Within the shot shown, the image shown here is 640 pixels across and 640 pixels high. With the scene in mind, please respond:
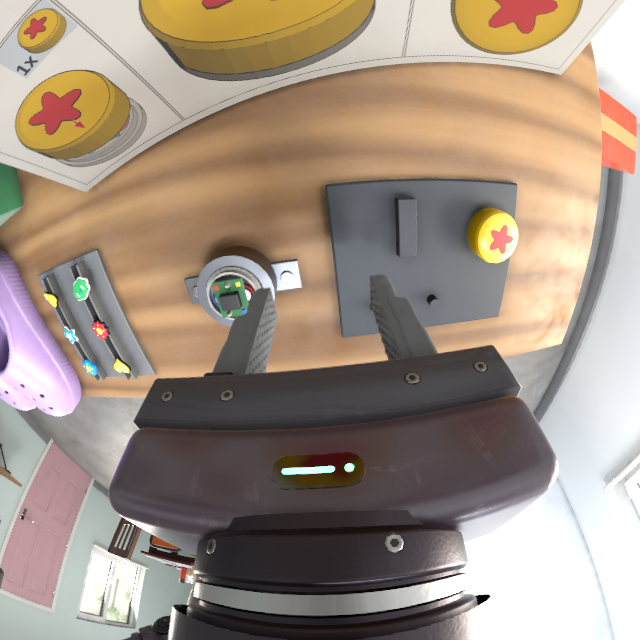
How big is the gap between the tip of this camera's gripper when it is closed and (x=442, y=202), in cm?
11.7

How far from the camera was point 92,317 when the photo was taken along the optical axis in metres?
0.211

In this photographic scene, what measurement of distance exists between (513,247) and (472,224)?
1.58 inches

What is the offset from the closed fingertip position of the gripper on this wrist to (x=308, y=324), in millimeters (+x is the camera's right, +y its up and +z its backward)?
(-11, -18, -79)

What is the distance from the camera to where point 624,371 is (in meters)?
0.854

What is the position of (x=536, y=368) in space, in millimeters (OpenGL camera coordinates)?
(1429, -320, -1445)

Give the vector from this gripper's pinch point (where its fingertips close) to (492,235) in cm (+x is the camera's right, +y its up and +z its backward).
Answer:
(12.8, 4.9, -1.2)

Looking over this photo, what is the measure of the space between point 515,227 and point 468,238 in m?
0.041

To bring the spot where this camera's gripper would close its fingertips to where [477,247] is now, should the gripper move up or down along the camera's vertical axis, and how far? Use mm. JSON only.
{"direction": "up", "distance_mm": 41}

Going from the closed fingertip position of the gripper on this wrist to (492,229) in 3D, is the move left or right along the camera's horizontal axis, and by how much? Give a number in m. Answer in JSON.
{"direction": "right", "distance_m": 0.127}

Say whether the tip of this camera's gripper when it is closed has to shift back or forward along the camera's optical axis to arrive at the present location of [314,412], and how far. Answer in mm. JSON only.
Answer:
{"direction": "back", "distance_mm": 98}

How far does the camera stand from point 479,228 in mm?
177

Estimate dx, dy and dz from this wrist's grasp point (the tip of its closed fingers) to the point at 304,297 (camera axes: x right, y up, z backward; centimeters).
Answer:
(-1.4, 0.4, -6.4)

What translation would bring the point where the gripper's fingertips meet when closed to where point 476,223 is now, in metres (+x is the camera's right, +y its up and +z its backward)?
(0.118, 0.059, -0.017)

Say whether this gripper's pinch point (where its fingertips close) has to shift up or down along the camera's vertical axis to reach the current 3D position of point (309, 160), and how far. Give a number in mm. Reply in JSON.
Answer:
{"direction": "up", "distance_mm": 95}

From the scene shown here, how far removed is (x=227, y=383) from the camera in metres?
0.077

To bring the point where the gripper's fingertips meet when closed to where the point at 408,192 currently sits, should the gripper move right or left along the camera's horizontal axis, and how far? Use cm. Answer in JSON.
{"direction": "right", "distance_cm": 6.2}

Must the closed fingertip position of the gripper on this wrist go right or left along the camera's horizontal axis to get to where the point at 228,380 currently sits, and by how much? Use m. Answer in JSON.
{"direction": "left", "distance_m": 0.028}

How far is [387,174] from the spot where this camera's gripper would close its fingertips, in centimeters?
10.1

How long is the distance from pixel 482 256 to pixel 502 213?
0.125 feet
